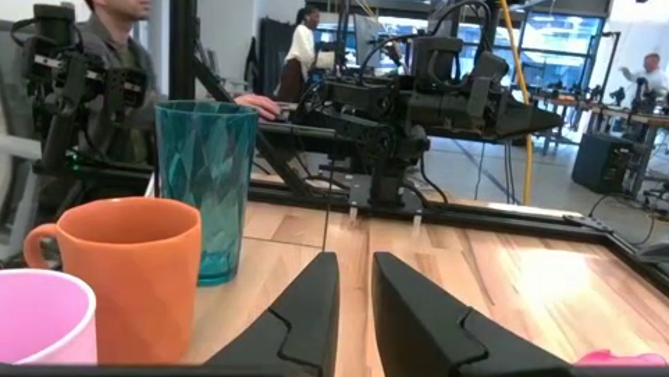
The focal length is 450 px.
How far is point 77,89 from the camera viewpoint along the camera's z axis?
74.0 centimetres

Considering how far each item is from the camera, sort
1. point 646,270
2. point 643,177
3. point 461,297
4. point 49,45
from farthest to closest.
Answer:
point 643,177 > point 49,45 > point 646,270 > point 461,297

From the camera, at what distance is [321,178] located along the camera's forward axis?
0.915m

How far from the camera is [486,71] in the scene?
1.977 feet

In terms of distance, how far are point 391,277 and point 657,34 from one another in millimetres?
6426

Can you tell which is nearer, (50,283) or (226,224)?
(50,283)

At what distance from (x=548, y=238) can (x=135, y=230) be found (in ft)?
2.165

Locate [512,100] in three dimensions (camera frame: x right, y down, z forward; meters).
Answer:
(0.234, -0.115, 0.602)

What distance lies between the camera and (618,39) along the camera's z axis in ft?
17.548

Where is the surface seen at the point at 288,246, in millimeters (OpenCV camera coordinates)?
(-54, 68, 520)

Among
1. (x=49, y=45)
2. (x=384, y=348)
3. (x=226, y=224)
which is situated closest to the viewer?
(x=384, y=348)

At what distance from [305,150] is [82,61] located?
57.2 cm

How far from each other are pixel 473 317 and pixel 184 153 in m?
0.332

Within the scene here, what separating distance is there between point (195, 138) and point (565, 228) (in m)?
0.653

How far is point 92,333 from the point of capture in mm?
190

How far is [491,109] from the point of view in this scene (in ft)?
1.978

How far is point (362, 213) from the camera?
76.8 centimetres

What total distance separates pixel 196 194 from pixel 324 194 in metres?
0.421

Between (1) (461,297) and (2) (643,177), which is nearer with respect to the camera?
(1) (461,297)

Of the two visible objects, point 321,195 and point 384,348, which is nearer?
point 384,348

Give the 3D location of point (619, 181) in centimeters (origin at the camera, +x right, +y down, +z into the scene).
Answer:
(284.3, -6.9, 458.3)

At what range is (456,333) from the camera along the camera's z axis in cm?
6.8

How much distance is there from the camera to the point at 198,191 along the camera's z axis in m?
0.379
